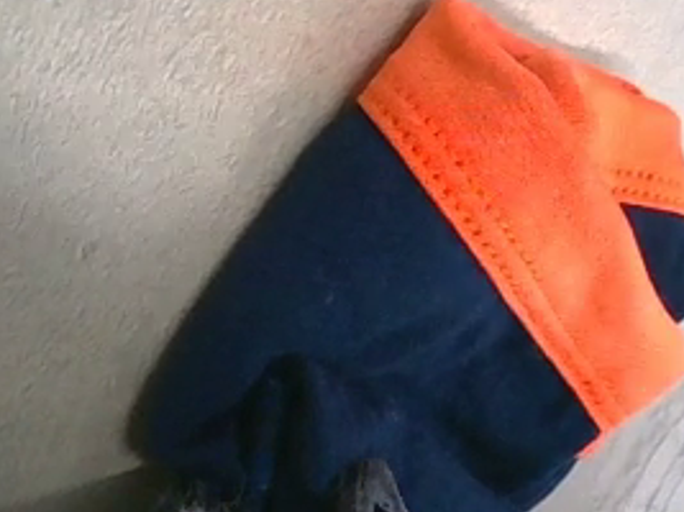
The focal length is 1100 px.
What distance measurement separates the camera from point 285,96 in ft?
0.454

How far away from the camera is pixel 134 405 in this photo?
138 millimetres

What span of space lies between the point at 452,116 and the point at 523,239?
2.1 centimetres

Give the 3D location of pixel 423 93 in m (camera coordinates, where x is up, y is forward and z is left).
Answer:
(0.022, 0.149, -0.011)

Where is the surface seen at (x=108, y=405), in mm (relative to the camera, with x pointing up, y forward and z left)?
(-18, 135, 29)

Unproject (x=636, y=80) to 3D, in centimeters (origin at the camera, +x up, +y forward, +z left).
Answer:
(3.4, 21.7, -5.8)

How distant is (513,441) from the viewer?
170 mm

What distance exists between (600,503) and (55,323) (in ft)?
0.714

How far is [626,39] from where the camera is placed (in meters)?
0.206

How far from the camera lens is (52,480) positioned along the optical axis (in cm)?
13.1

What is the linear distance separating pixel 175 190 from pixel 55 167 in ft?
0.059

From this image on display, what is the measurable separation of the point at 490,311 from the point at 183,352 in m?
0.046

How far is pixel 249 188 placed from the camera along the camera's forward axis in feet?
0.458

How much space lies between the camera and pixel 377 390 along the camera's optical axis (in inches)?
6.12

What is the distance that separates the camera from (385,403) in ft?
0.511

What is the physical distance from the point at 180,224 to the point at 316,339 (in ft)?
0.085

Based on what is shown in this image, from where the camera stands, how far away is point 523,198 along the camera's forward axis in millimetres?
156
